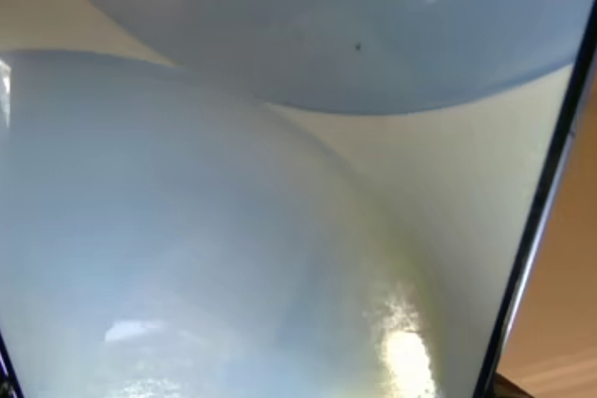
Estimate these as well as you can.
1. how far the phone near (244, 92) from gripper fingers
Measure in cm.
5.7cm
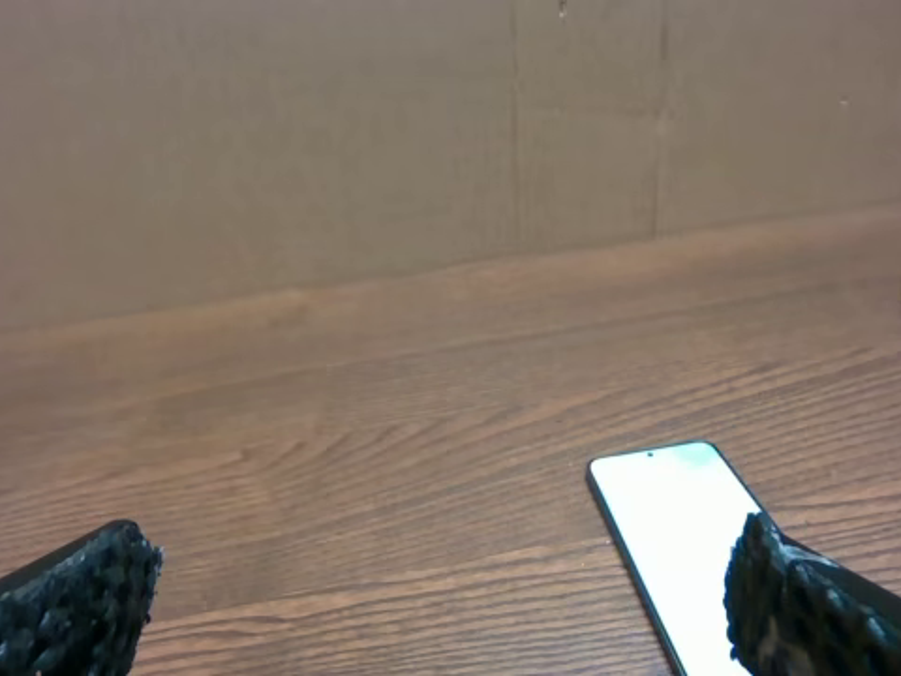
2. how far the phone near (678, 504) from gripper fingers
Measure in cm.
25.9cm
